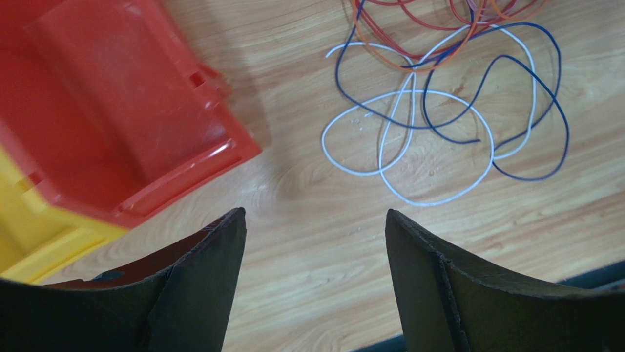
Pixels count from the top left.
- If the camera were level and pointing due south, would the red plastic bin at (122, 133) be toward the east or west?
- East
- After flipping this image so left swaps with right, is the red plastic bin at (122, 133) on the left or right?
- Right
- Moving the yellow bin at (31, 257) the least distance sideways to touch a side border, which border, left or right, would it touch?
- Left
